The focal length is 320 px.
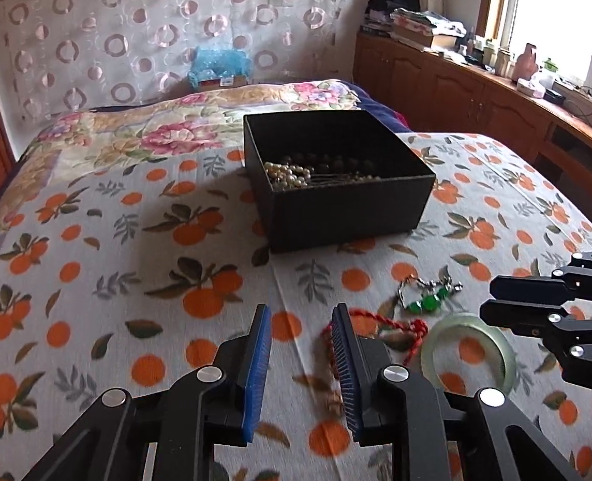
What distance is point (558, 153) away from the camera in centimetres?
92.0

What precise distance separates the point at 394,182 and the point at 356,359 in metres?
0.157

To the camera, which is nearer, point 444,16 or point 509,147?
point 509,147

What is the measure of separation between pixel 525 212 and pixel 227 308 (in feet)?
1.081

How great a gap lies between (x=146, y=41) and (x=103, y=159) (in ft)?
3.704

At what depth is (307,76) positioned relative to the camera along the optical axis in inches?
77.98

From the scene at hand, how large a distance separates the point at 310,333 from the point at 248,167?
0.163 m

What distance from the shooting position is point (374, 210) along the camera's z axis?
0.226 metres

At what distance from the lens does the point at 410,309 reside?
0.201 metres

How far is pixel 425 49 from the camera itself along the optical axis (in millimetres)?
1424

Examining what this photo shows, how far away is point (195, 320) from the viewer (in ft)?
0.616

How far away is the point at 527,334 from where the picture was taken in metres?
0.140

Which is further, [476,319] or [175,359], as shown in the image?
[476,319]

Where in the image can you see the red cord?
[399,333]

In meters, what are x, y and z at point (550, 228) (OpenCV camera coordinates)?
(0.291, -0.012, 0.278)

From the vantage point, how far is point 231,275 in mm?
215

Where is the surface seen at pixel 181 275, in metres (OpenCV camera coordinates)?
(-0.080, 0.025, 0.211)

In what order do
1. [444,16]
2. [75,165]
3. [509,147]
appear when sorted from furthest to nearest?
[444,16]
[509,147]
[75,165]
